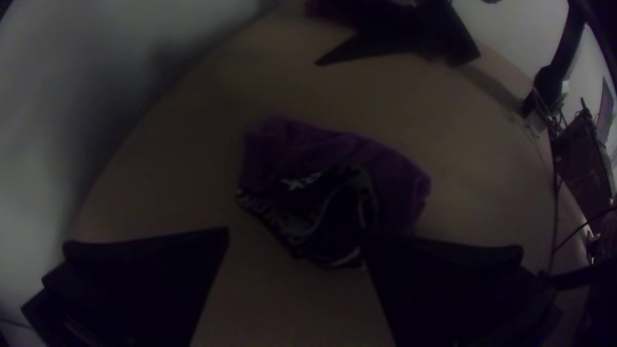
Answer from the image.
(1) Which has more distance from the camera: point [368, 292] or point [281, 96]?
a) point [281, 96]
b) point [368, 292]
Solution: a
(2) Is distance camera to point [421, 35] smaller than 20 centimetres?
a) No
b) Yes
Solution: a
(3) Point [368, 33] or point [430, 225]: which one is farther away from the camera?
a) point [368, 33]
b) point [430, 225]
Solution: a
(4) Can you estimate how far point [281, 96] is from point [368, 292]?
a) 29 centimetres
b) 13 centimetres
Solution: a
